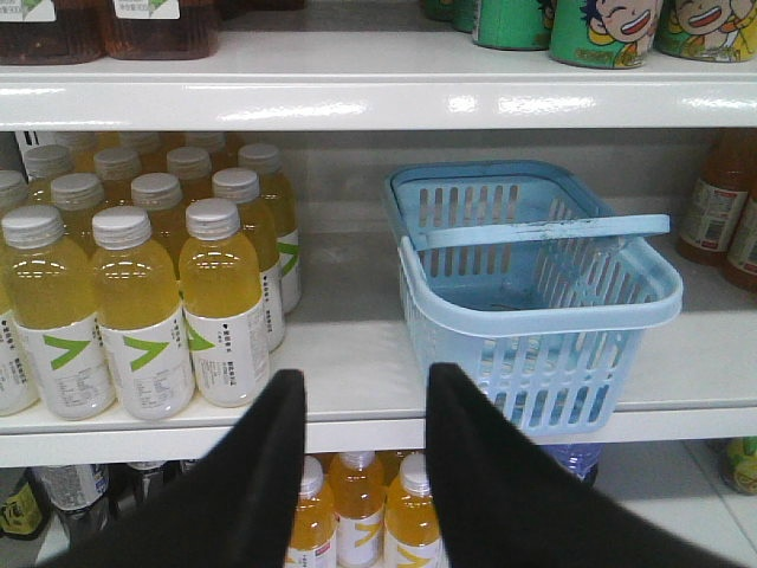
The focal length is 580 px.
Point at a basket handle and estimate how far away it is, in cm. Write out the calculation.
Location: (629, 225)
Opposite edges: (416, 239), (668, 223)
Span in pixels = √((668 - 416)² + (239 - 223)²) = 253 px
True span ≈ 17.6 cm
Depth = focal length · true span / span in pixels = 580 · 17.6 / 253 = 40.3 cm
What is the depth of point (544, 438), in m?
0.516
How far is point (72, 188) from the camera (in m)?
0.484
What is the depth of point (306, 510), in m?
0.593
